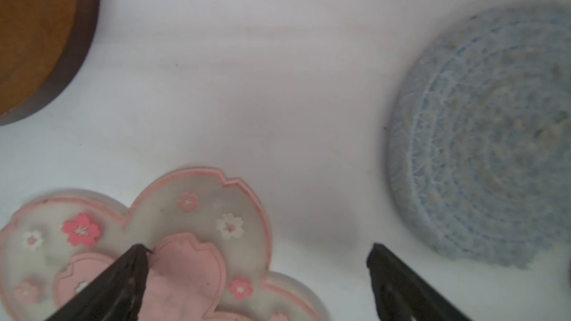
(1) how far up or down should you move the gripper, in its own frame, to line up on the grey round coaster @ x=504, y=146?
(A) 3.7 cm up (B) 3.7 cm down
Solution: (A)
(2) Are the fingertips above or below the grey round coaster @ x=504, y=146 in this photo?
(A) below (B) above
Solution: (A)
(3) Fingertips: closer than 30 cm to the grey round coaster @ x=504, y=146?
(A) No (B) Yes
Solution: (B)
